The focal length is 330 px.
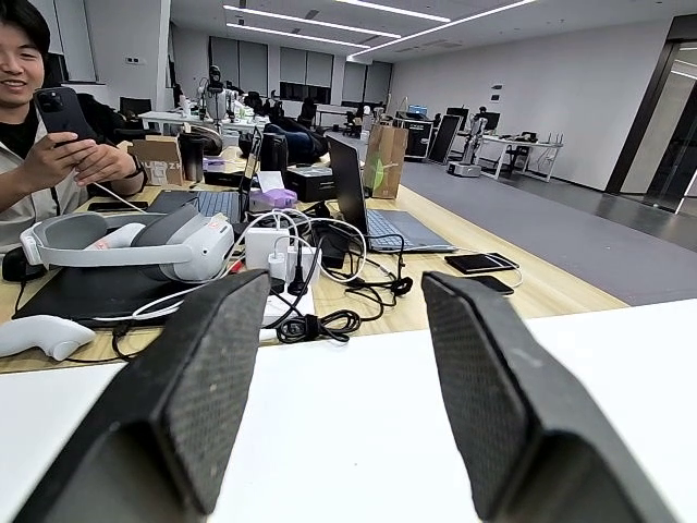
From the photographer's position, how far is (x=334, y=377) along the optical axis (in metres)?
0.419

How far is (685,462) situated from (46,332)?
744 millimetres

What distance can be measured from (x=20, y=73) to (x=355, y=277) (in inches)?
32.36

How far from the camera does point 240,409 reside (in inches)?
3.15

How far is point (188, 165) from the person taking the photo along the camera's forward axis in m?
1.248

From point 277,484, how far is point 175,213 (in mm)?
414

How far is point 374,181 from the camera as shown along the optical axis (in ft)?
4.478

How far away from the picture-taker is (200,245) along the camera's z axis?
508mm

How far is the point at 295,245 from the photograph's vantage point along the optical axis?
0.562 m

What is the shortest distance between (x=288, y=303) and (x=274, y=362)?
0.318 ft

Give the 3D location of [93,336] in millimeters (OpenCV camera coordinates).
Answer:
(-319, 84, 417)

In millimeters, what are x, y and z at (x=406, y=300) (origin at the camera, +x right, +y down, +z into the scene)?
(116, 57, 632)

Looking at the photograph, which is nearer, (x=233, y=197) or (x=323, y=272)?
(x=323, y=272)

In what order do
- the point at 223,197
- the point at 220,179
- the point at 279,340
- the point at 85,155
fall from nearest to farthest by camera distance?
the point at 279,340 < the point at 85,155 < the point at 223,197 < the point at 220,179

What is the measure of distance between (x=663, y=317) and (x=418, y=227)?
59.8 cm

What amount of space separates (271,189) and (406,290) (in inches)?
23.32

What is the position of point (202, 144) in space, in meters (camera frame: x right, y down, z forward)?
(-0.546, -0.475, 1.252)

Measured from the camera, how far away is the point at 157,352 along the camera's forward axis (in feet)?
0.201

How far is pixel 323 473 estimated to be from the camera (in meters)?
0.310

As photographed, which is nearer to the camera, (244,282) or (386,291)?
(244,282)

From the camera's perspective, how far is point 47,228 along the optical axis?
0.509 meters

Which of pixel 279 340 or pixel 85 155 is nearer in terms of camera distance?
pixel 279 340

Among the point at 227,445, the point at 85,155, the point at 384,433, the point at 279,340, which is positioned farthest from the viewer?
the point at 85,155
